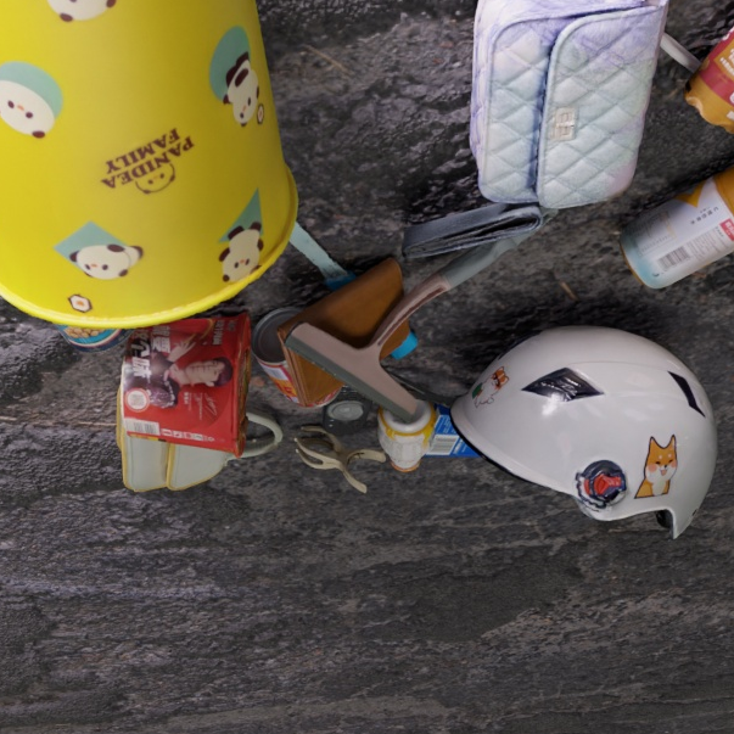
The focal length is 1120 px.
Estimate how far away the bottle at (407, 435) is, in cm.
122.7
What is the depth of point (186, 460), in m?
1.155
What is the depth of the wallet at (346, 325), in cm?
104.2
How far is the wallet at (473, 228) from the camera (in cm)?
95.3
